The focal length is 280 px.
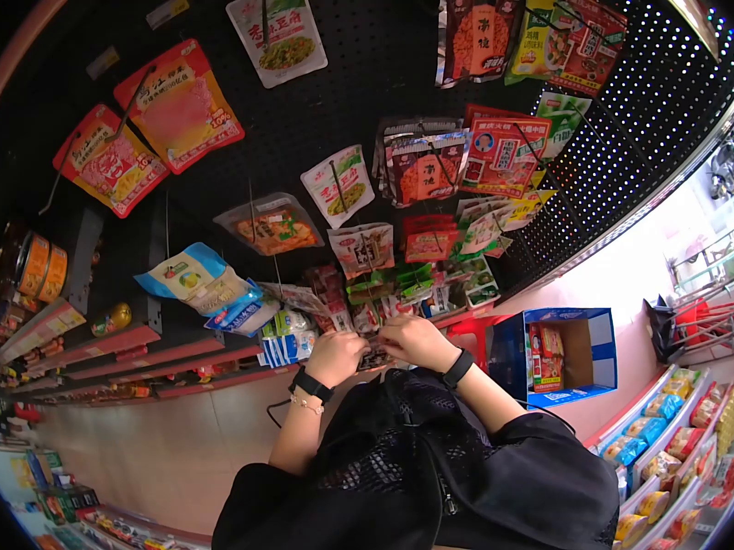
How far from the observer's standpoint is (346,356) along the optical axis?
0.391 meters

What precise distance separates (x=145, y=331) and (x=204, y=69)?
0.428 meters

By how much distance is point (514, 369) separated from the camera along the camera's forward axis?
0.589 metres

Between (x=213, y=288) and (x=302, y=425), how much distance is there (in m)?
0.267

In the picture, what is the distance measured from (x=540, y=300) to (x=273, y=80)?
4.750ft

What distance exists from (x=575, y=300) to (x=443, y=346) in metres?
1.366

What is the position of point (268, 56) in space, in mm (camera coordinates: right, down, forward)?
(-138, -303, 288)

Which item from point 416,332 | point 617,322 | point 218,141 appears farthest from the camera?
point 617,322

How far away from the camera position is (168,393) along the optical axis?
1.199 meters

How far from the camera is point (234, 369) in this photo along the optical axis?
1107mm

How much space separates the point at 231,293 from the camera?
1.528 feet

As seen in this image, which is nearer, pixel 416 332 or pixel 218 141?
pixel 218 141

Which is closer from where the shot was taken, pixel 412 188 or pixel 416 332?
pixel 416 332

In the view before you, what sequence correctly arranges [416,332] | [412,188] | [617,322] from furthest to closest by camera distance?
1. [617,322]
2. [412,188]
3. [416,332]

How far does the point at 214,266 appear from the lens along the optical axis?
40.1 cm

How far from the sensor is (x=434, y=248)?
0.674m

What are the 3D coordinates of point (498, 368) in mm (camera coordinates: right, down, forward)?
(365, 259, 693)

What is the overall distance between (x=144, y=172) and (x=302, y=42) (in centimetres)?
28.2

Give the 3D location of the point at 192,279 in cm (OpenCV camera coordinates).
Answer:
(-28.3, 0.8, 39.6)

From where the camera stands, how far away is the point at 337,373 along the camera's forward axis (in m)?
0.382

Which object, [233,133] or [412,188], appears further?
[412,188]

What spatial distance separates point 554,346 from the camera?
0.736m

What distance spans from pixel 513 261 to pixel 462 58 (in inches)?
55.56
